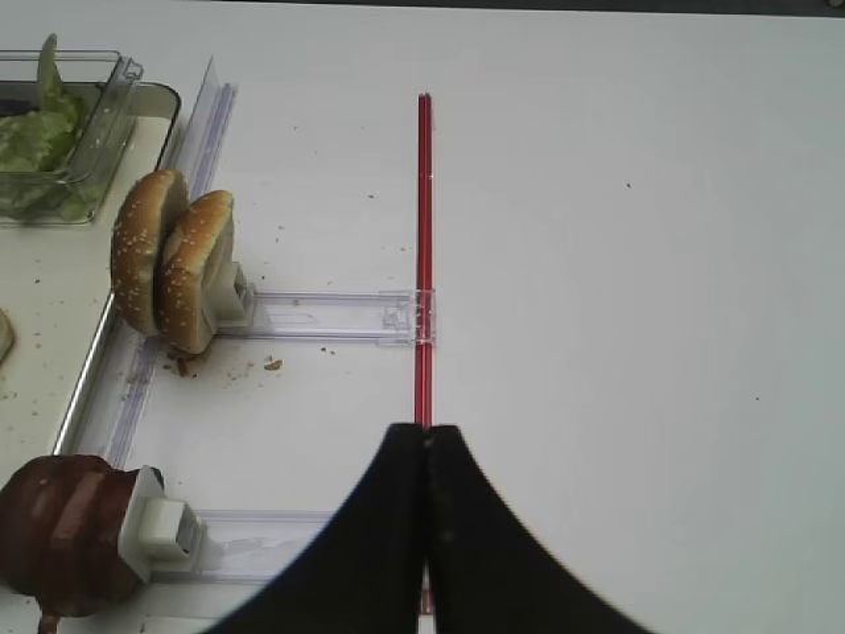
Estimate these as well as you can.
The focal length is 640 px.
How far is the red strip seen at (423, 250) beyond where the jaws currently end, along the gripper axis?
27.6 cm.
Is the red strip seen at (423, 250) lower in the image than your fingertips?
No.
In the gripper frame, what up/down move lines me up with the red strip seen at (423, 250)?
Down 4.4 cm.
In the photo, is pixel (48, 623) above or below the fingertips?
Below.
